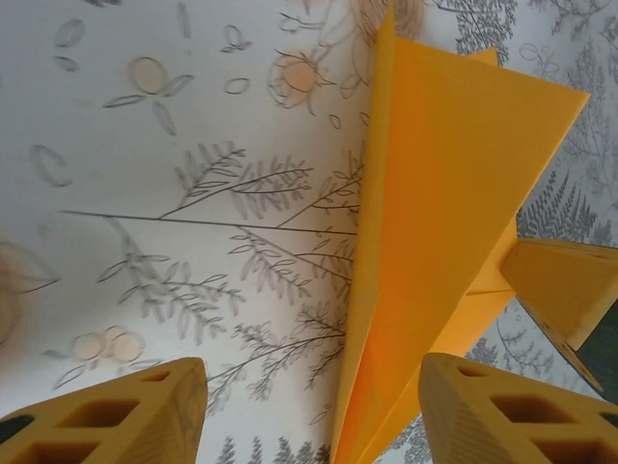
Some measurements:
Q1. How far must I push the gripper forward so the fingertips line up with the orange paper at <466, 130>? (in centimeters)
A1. 5.0

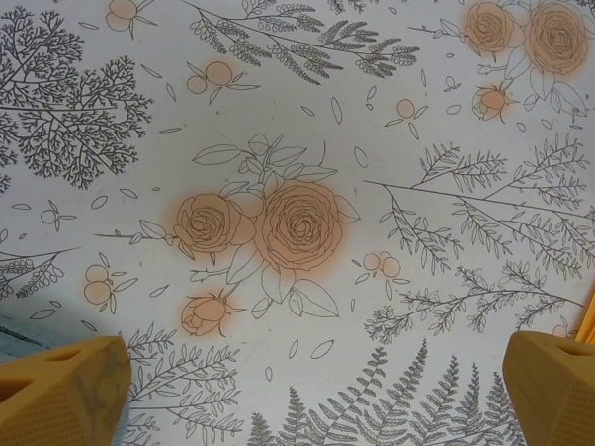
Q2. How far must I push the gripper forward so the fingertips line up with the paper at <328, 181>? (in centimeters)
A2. 10.0

